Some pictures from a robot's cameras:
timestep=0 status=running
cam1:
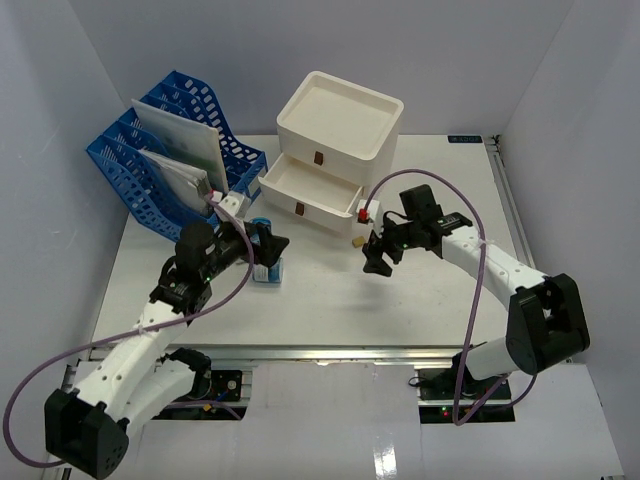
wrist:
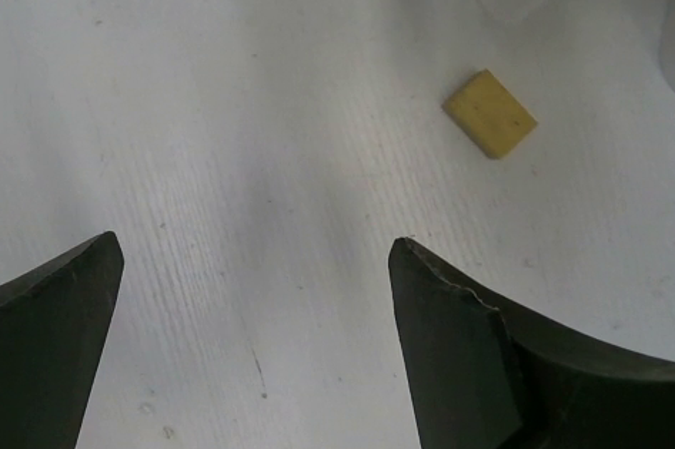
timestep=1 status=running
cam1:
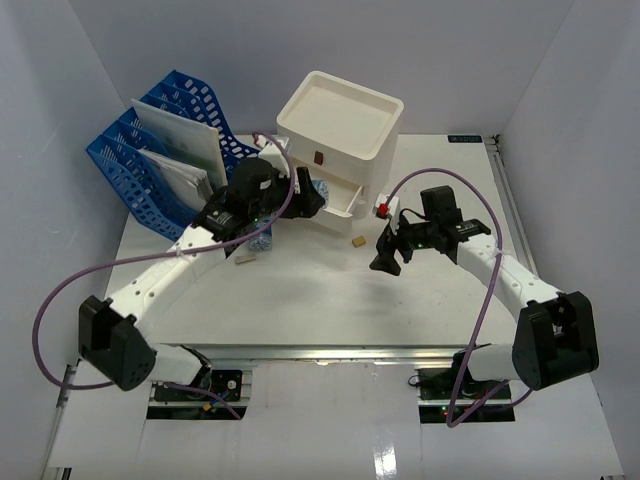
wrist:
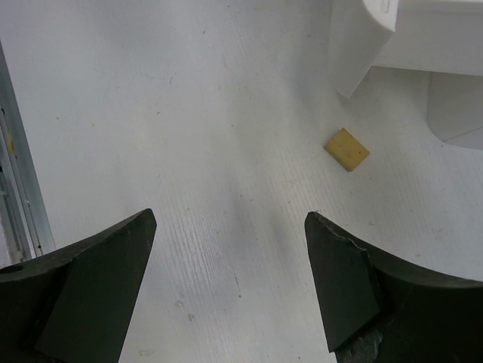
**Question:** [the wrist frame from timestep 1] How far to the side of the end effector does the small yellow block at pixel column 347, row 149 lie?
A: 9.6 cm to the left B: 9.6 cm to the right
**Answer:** B

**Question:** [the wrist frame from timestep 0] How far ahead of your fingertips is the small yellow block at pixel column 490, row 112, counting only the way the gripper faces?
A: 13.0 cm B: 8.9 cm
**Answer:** B

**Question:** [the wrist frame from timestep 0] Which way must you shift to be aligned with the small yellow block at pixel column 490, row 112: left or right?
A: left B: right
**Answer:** B

